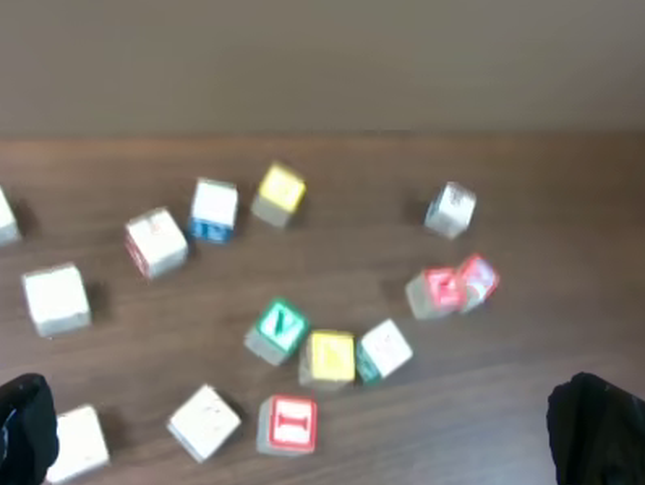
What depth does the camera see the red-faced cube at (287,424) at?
About 32.6cm.

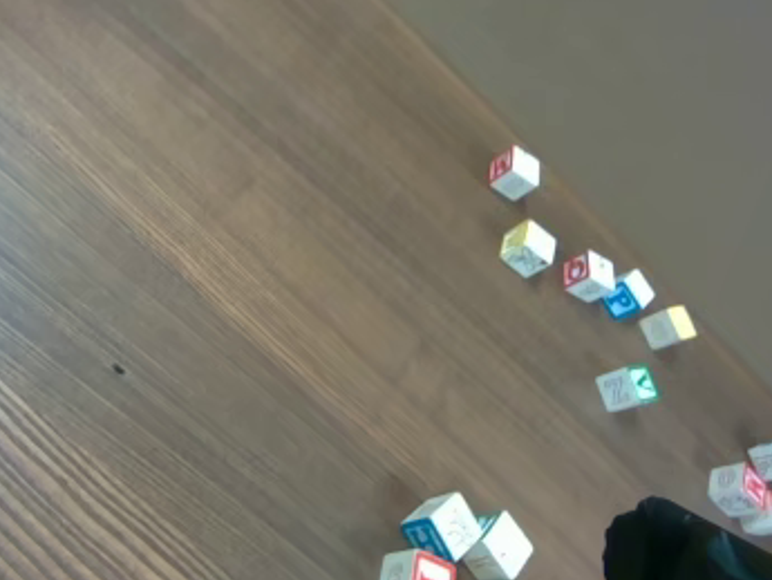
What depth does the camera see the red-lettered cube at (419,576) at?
About 39.7cm.

